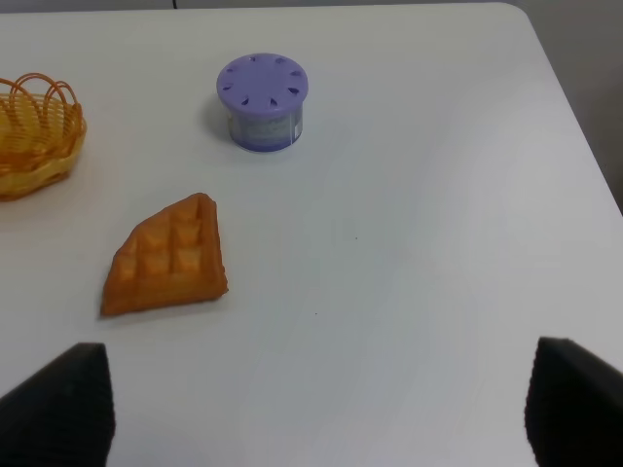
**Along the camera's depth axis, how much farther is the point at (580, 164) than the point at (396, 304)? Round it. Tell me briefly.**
Looks like 0.09 m.

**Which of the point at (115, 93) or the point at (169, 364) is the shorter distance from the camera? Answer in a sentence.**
The point at (169, 364) is in front.

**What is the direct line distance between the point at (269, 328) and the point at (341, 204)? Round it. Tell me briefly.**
About 0.13 m apart.

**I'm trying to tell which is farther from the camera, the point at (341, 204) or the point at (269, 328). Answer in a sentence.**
The more distant is the point at (341, 204).

